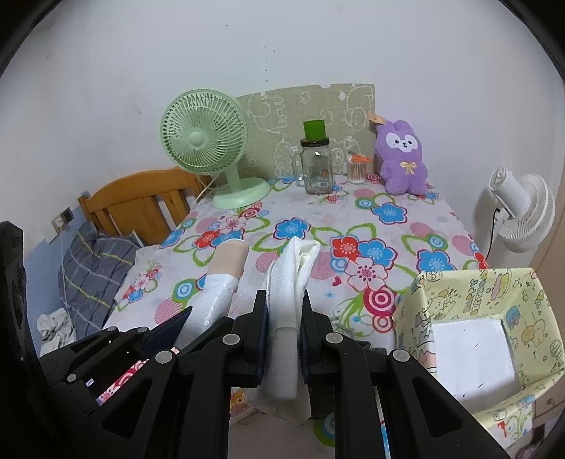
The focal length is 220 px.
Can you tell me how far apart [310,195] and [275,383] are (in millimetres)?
510

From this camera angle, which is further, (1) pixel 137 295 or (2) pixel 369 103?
(2) pixel 369 103

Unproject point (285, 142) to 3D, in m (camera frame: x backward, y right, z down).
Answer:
(-0.606, 0.015, -0.299)

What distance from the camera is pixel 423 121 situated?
1.531 feet

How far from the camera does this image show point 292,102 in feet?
1.724

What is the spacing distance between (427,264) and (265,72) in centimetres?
61.3

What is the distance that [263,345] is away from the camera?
8.0 cm

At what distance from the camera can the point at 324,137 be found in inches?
18.29

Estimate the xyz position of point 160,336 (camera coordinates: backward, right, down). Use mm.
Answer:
(-113, -76, 60)

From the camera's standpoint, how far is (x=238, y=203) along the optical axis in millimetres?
559

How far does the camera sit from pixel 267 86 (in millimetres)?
502

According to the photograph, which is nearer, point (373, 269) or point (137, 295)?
point (373, 269)

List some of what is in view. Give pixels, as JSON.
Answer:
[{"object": "folded white cloth", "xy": [291, 282]}, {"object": "yellow cartoon-print box", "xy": [473, 300]}]

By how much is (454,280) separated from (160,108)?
2.866 ft

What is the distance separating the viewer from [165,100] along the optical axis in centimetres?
54.6

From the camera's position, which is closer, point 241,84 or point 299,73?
point 299,73

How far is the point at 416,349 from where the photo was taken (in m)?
0.137

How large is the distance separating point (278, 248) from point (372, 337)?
22.9 cm
